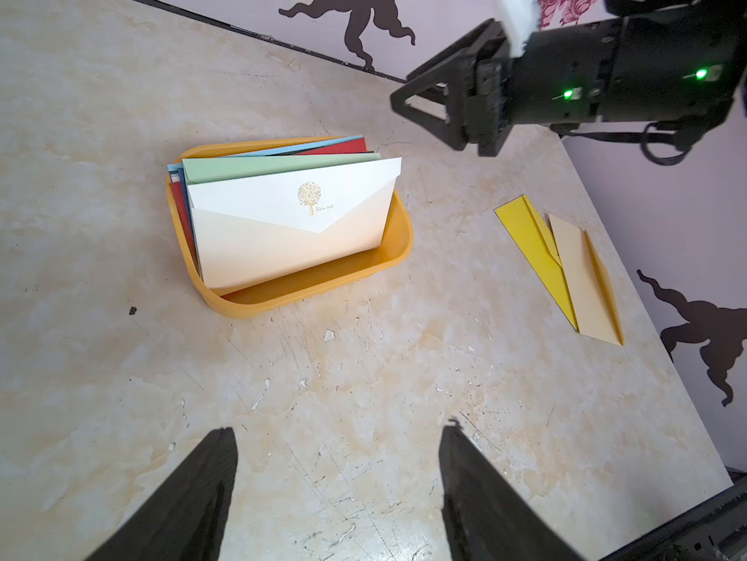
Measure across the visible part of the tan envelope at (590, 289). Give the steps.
Real size ≈ 21.8 cm
Edges: (572, 224), (604, 340)
Size in pixels = √((604 − 572)² + (340 − 224)²) = 120 px
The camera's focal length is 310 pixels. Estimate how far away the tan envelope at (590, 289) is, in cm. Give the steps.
Distance from the camera = focal length × real size ÷ size in pixels = 310 × 21.8 ÷ 120 = 56.3 cm
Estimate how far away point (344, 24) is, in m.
0.538
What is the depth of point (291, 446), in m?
0.290
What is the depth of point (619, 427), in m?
0.452
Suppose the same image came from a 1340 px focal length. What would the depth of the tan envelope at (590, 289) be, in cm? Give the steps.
Distance from the camera = focal length × real size ÷ size in pixels = 1340 × 21.8 ÷ 120 = 243.4 cm
